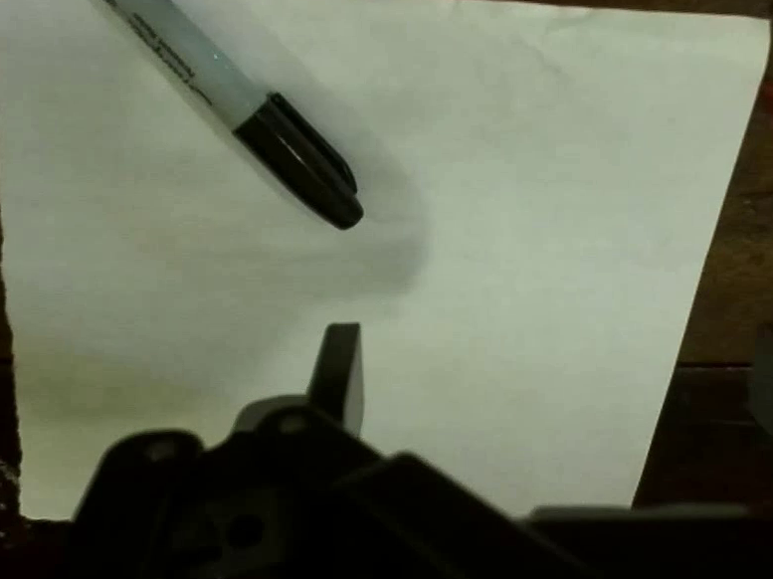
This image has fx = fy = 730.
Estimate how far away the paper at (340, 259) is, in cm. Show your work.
Real size: about 26.6 cm
Edge pixels: (2, 242), (699, 279)
Size in pixels = sqrt((699 - 2)^2 + (279 - 242)^2) = 698 px
Distance from the camera = focal length * real size / size in pixels = 730 * 26.6 / 698 = 27.8 cm
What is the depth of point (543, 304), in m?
0.288
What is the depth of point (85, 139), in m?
0.256
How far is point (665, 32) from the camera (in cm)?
23.2
